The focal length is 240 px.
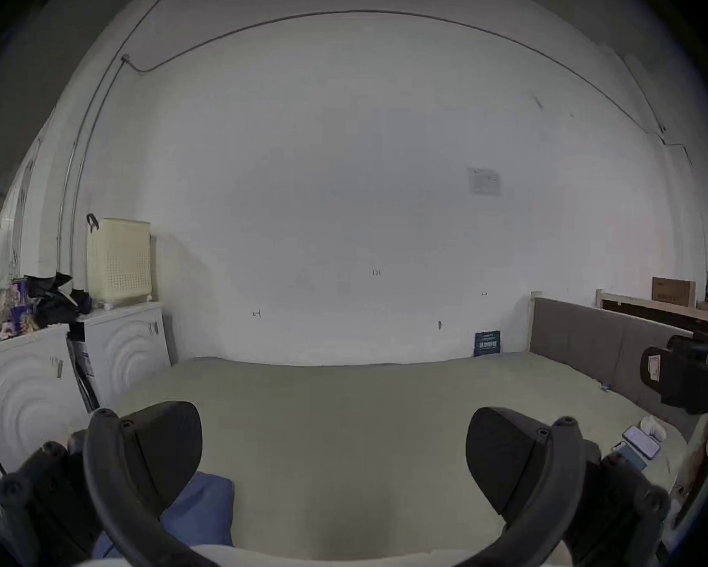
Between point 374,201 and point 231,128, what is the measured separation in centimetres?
99.7

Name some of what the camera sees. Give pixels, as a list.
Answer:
- blue shirt (201, 508)
- cream basket (118, 261)

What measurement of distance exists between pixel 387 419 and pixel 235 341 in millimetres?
932

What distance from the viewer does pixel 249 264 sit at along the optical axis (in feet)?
3.823

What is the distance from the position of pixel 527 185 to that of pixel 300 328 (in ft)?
5.191

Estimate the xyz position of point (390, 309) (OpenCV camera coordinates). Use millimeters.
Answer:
(183, 131, 1175)

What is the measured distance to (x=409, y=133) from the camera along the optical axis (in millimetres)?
1136

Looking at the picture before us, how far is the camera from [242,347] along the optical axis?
118.1 cm

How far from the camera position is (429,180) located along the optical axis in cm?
115.2

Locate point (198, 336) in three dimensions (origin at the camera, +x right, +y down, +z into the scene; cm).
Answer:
(-91.5, 30.5, 118.1)

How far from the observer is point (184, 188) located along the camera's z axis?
114.2cm

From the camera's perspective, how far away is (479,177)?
115.0 centimetres

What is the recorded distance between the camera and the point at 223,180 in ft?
3.744

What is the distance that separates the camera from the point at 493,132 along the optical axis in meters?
1.124

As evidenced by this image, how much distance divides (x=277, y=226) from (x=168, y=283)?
0.801m
